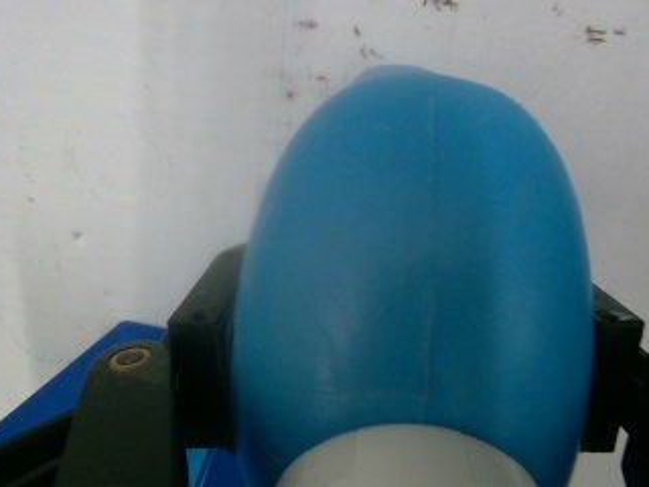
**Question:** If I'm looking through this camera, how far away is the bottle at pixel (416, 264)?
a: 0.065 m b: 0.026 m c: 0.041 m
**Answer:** a: 0.065 m

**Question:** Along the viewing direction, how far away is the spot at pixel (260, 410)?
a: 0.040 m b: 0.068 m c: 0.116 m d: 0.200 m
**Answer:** b: 0.068 m

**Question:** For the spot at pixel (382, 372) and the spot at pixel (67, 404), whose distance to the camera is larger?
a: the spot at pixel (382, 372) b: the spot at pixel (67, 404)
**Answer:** b: the spot at pixel (67, 404)

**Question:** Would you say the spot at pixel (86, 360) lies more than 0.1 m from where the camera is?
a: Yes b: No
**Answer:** a: Yes

